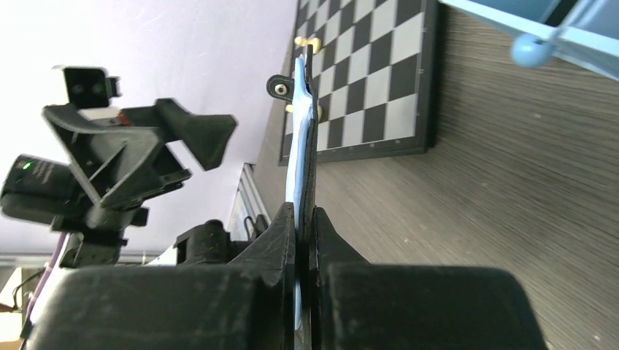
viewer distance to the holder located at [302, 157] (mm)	117
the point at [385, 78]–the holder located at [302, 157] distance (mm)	211
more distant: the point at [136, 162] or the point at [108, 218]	point at [108, 218]
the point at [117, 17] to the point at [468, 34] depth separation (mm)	316
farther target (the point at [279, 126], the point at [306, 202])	point at [279, 126]
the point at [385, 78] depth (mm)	296
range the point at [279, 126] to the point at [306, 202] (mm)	496
